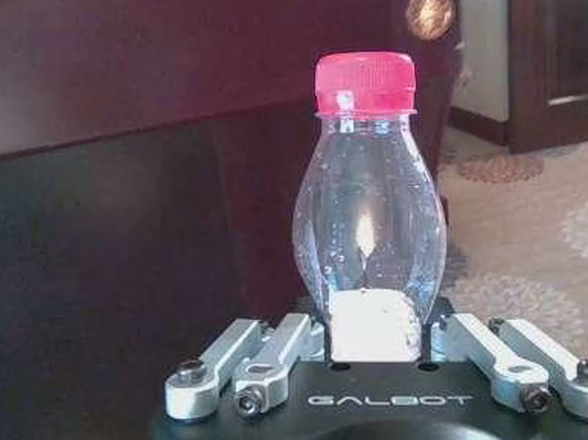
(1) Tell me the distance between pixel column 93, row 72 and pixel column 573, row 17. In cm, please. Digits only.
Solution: 190.9
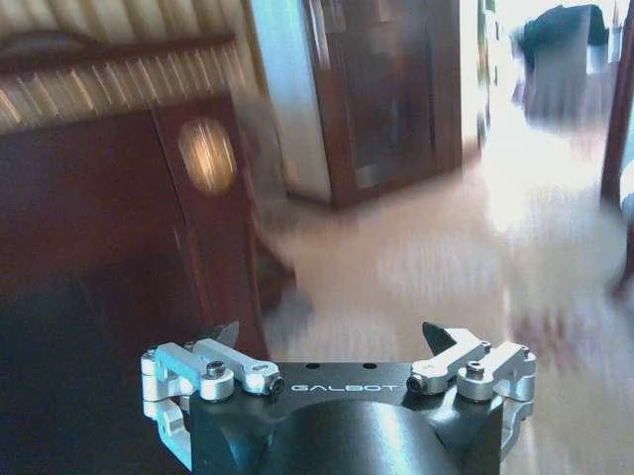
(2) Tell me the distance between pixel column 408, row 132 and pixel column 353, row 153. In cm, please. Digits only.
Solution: 34.8
